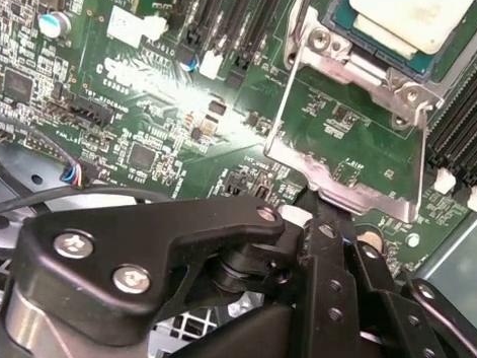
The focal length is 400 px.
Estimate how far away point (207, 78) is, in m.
0.174
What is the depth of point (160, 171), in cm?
19.8
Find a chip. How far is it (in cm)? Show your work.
Location: (18, 86)
Endpoints: (4, 83), (31, 90)
Apparent span = sqrt((31 - 4)^2 + (90 - 83)^2) = 28 px
True span: about 1.2 cm
Distance = focal length * true span / apparent span = 400 * 1.2 / 28 = 17.1 cm
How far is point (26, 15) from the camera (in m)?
0.159
